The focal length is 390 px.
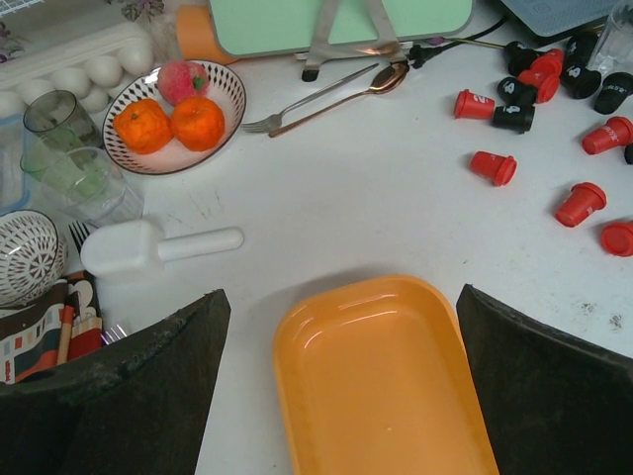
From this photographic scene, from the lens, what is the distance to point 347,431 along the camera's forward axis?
1.183 ft

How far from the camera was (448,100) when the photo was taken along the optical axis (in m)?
0.52

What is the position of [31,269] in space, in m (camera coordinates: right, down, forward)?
(-0.350, 0.037, 0.469)

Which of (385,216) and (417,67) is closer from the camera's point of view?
(385,216)

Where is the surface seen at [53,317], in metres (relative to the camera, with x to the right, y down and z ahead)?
(-0.289, 0.085, 0.421)

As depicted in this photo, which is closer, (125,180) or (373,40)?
(125,180)

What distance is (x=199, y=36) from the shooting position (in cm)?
54.0

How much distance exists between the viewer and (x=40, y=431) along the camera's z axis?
2.07 inches

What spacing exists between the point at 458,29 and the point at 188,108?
367mm

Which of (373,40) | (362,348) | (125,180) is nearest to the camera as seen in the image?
(362,348)

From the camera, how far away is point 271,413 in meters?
0.38

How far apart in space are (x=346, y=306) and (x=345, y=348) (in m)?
0.04

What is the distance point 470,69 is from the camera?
0.54 m

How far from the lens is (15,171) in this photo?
1.772 feet

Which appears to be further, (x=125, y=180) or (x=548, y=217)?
(x=125, y=180)

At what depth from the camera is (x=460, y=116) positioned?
0.49 m

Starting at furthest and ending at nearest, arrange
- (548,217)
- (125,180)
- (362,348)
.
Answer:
1. (125,180)
2. (548,217)
3. (362,348)

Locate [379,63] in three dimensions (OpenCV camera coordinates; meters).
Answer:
(0.090, -0.254, 0.558)

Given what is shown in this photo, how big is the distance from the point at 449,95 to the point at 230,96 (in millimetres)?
303

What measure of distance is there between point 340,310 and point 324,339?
0.124 feet

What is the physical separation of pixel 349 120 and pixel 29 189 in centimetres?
41.3

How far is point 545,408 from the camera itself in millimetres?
84

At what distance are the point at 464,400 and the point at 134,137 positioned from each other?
0.49 meters
